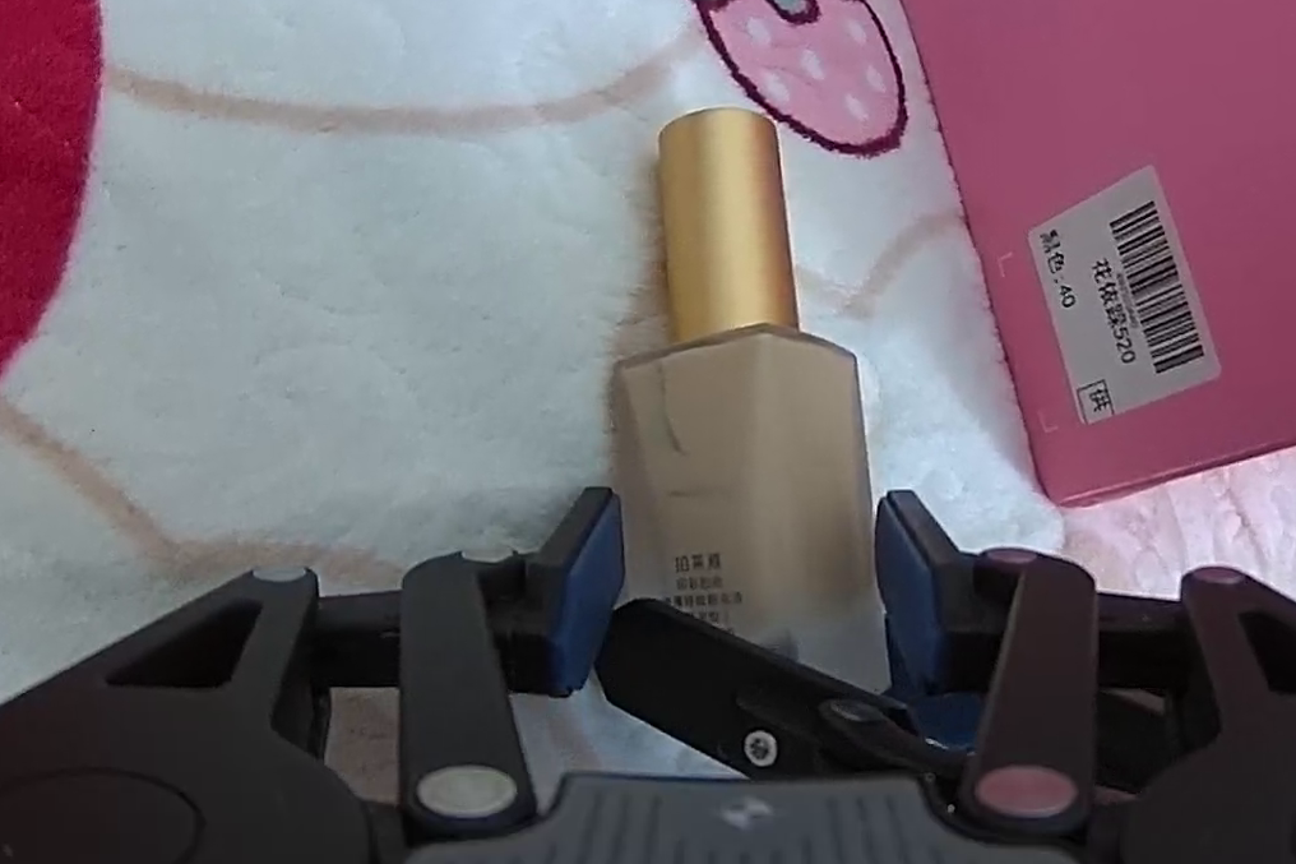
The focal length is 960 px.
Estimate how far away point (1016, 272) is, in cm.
23.0
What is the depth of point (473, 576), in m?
0.097
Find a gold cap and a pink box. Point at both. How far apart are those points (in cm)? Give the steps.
Gold cap: pixel (721, 160), depth ≈ 16.8 cm
Pink box: pixel (1245, 217), depth ≈ 17.8 cm
Gap in the image plane ≈ 10.9 cm
Depth gap = 17.8 - 16.8 = 1.0 cm
Total distance = √(gap in the image plane² + depth gap²) = √(10.9² + 1.0²) = 10.9 cm
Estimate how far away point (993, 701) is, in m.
0.073
